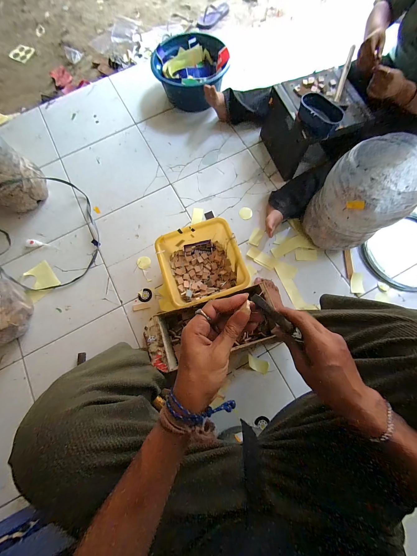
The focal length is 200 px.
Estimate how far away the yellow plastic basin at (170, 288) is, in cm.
75.4
